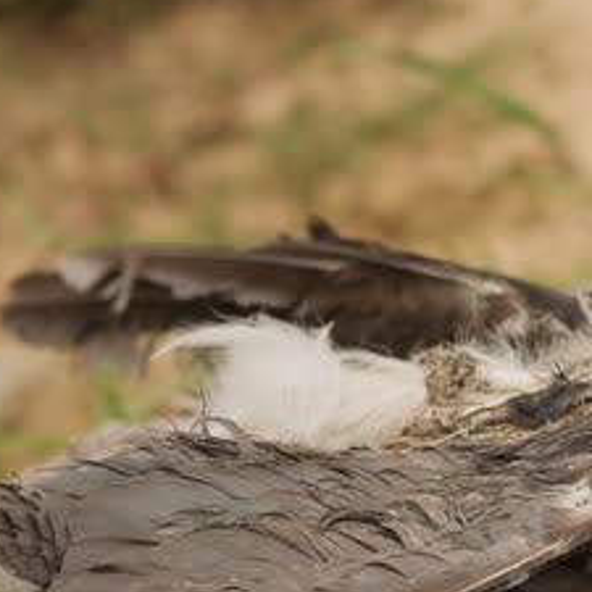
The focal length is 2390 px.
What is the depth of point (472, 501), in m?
0.486
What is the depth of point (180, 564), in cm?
46.5
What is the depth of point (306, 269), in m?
0.566
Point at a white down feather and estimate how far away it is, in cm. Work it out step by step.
Pixel: (306, 385)
Edge pixels: (164, 348), (422, 411)
Span in the image = √((422 - 164)² + (411 - 348)²) = 266 px
Real span ≈ 6.0 cm
Distance from the camera = focal length × real span / span in the image = 2390 × 6.0 / 266 = 53.9 cm
